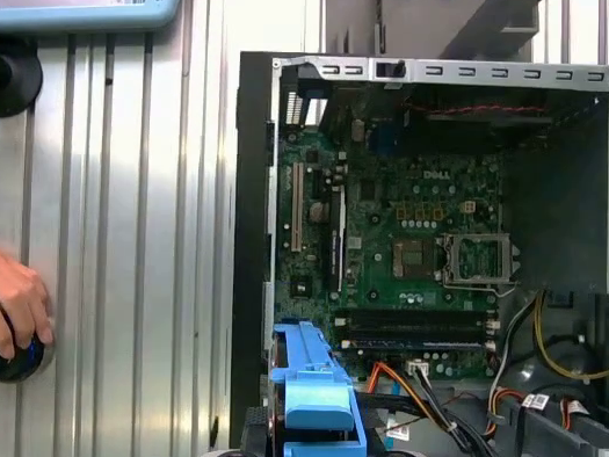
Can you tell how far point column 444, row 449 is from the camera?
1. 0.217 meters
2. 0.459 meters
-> 2
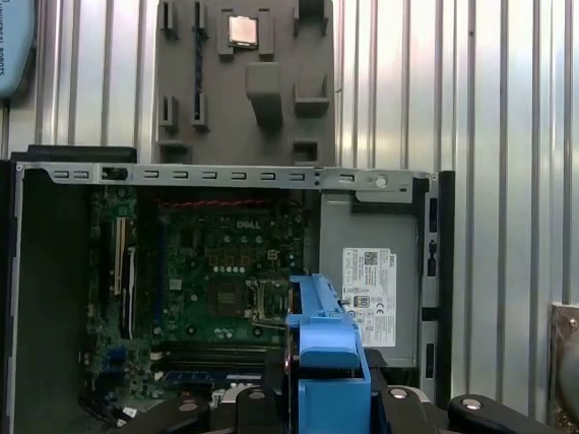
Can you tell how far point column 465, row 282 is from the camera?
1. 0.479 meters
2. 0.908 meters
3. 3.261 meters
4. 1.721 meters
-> 1
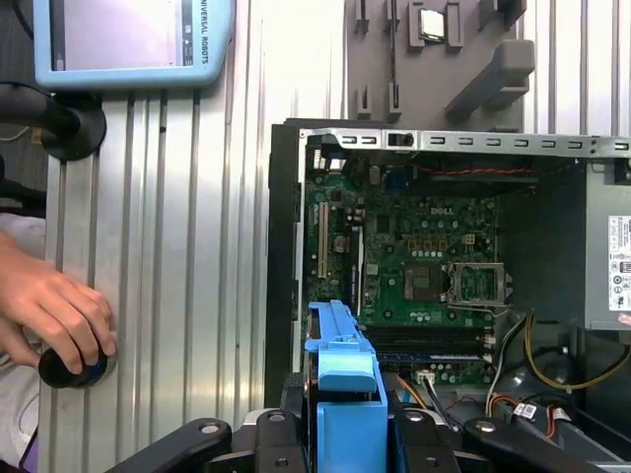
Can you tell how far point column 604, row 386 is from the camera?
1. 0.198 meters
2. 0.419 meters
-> 2
